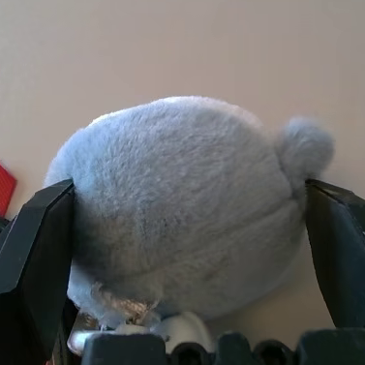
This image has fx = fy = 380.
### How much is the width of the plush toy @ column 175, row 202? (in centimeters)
Around 7.5 cm

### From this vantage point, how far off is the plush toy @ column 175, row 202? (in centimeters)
Around 11.6 cm

